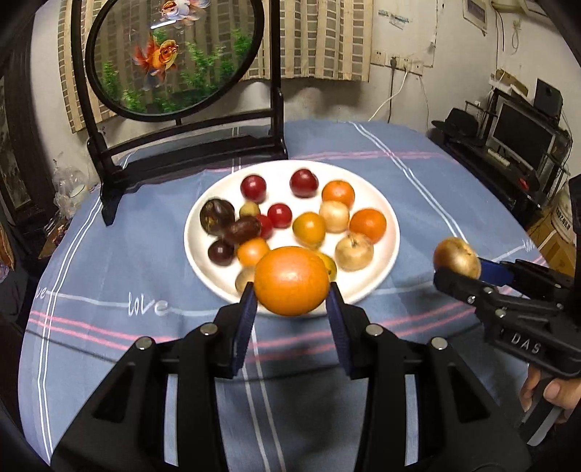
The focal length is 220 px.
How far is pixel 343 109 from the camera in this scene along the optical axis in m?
0.961

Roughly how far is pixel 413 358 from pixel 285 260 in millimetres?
72

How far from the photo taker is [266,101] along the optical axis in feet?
2.916

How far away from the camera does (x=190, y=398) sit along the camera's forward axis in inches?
1.69

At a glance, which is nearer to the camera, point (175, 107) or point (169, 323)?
point (169, 323)

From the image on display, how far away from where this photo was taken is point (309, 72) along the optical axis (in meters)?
0.767

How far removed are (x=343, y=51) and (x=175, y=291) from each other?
981 mm

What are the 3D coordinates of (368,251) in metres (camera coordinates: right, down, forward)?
(0.079, 0.021, 0.217)

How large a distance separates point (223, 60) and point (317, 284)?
349 millimetres

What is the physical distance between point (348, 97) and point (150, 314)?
3.662ft

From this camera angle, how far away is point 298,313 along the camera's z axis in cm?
10.8

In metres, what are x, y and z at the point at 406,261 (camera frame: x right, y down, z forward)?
(0.141, 0.038, 0.243)

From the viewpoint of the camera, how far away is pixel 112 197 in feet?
1.046

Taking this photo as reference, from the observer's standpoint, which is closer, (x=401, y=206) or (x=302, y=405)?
(x=302, y=405)

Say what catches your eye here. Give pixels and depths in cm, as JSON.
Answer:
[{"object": "white plate", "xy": [388, 212], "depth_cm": 26.2}, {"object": "tan fruit", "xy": [456, 257], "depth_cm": 12.9}, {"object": "orange", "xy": [291, 280], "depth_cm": 10.2}, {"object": "black stand", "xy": [174, 58], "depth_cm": 23.2}]

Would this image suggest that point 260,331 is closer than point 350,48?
Yes

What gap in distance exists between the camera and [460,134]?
816 millimetres

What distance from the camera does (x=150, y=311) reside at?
0.608 ft
